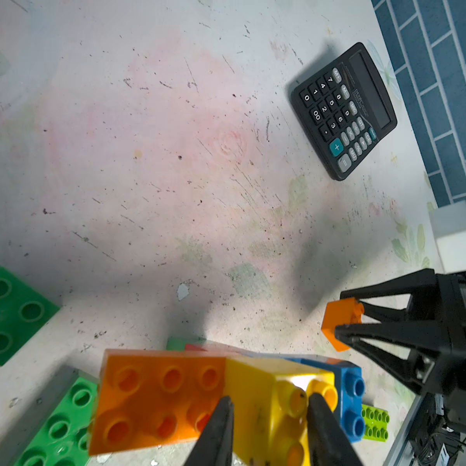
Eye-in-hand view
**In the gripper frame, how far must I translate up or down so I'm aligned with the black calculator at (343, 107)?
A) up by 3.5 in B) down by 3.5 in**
A)

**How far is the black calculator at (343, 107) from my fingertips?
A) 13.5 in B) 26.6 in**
A)

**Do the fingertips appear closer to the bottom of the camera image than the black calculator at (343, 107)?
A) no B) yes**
B)

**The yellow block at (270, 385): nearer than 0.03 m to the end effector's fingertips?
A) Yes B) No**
A)

